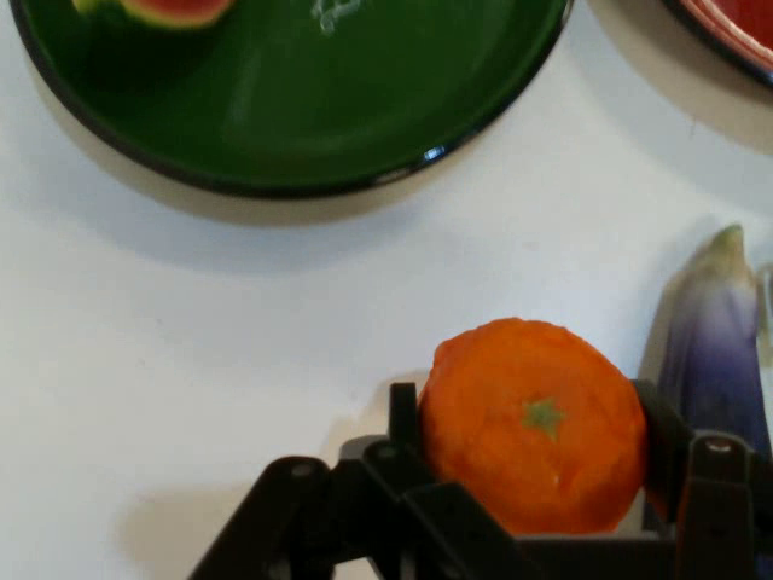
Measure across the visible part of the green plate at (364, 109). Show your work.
Real span ~ 16.7 cm
Opposite edges: (58, 99), (515, 99)
Span in pixels = 515 - 58 = 457 px
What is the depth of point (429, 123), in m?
0.288
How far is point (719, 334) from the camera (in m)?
0.256
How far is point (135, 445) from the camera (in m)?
0.275
